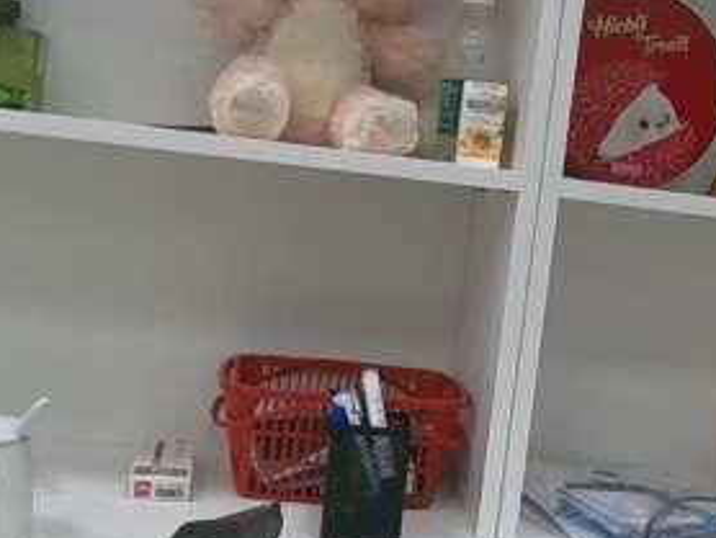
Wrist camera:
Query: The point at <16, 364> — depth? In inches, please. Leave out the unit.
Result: 43.4
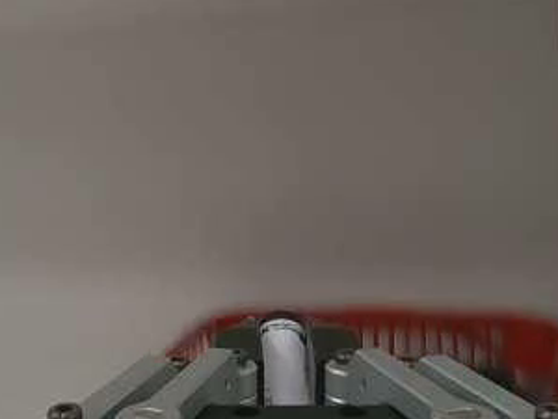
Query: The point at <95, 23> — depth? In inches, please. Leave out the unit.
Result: 18.7
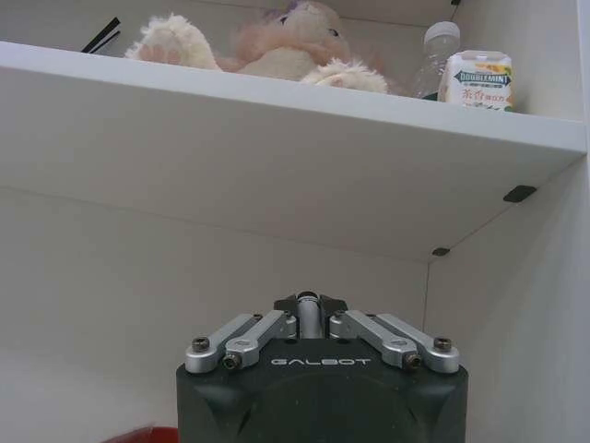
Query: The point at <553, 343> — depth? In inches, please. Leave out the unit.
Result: 6.7
